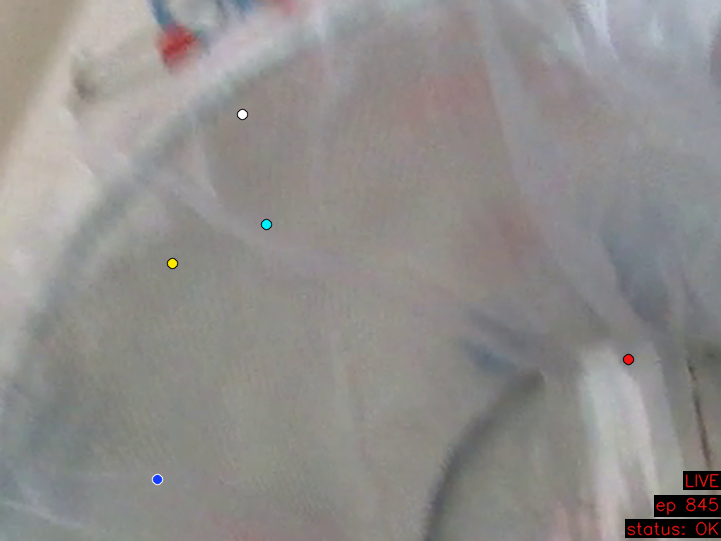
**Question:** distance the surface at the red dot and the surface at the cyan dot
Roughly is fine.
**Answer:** 0.23 meters.

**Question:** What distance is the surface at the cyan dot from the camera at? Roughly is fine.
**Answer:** 0.27 meters.

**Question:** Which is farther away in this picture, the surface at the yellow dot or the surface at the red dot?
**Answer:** The surface at the red dot.

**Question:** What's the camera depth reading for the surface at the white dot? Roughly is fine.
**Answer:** 0.24 meters.

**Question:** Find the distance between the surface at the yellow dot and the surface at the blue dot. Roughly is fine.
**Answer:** 0.07 meters.

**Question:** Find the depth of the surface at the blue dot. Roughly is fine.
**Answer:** 0.27 meters.

